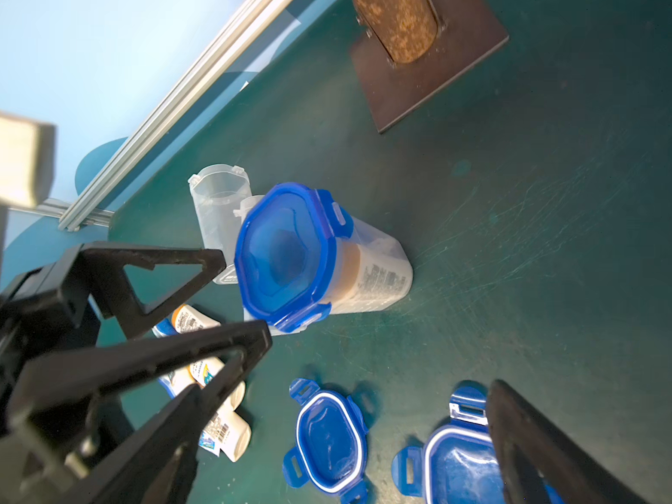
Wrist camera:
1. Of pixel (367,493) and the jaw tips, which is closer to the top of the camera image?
The jaw tips are nearer the top of the camera image than pixel (367,493).
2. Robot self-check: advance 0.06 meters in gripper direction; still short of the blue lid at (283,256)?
yep
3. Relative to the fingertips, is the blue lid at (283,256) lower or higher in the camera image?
The blue lid at (283,256) is higher in the camera image.
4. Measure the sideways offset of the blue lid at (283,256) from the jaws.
Close to 0.038 meters to the left.
